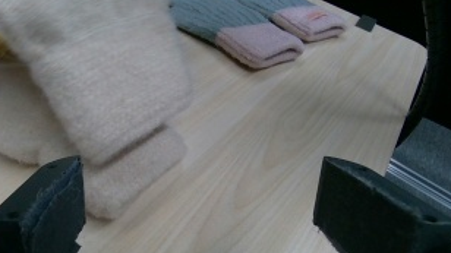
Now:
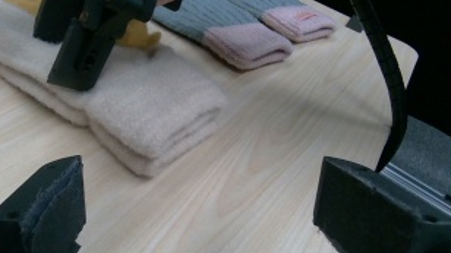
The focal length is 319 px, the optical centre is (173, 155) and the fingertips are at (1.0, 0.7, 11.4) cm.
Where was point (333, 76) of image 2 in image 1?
[344, 75]
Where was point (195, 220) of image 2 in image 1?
[214, 211]
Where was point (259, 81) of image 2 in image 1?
[272, 79]
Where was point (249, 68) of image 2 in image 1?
[262, 66]
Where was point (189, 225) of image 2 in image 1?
[208, 217]
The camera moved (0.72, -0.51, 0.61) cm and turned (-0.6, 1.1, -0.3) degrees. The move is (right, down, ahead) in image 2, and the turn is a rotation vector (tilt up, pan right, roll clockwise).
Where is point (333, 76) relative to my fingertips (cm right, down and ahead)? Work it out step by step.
Match in image 1: (344, 75)
Lens distortion: small
Without the rotation = (344, 75) rotated by (0.6, -1.1, 0.3) degrees = (337, 73)
Parallax in x = 337 − 333 = 4 px, too small to triangulate
Estimated depth ≈ 31.0 cm
Right of the camera ≈ 15.7 cm
Down from the camera ≈ -7.7 cm
From the fingertips = (right, down, depth) − fingertips = (15.7, -7.7, 31.0) − (1.0, 0.7, 11.4) = (14.7, -8.4, 19.6) cm
Would closing now pinch that exact spot? no
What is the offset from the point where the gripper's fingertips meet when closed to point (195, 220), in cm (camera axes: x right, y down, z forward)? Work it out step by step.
Match in image 1: (214, 211)
Lens distortion: small
Without the rotation = (214, 211) rotated by (0.6, -1.1, 0.3) degrees = (207, 208)
Parallax in x = 207 − 195 = 12 px
Pixels from centre = 207 − 173 = 34 px
Depth = (focal length × move right − pixels from centre × move ahead) ÷ parallax = (319 × 0.72 − 34 × 0.61) ÷ 12 = (229.68 − 20.74) ÷ 12 = 208.94 ÷ 12 = 17.4 cm
Right of the camera = (x − centre x) × depth ÷ focal length = (195 − 173) × 17.4 ÷ 319 = 1.2 cm
Down from the camera = (y − centre y) × depth ÷ focal length = (220 − 155) × 17.4 ÷ 319 = 3.5 cm
From the fingertips = (right, down, depth) − fingertips = (1.2, 3.5, 17.4) − (1.0, 0.7, 11.4) = (0.2, 2.8, 6.0) cm
Would closing now pinch that exact spot? no
